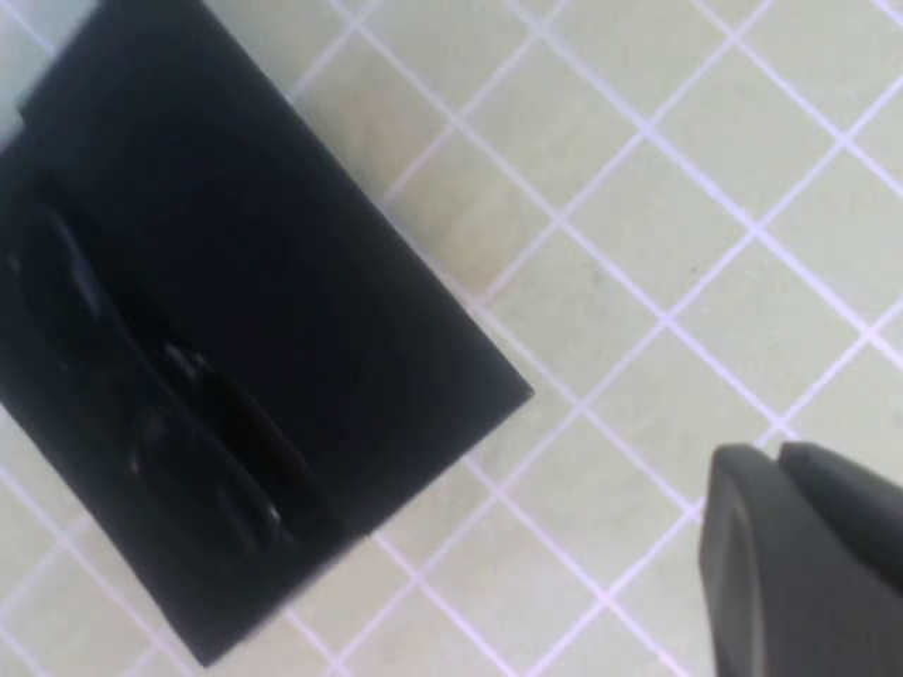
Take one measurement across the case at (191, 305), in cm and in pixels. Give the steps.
Actual span ≈ 13.1 cm
Edges: (32, 440), (346, 175)
Span in the image = √((346 − 32)² + (440 − 175)²) = 411 px
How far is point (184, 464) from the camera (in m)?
0.26
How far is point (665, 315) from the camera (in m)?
0.28
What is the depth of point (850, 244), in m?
0.28
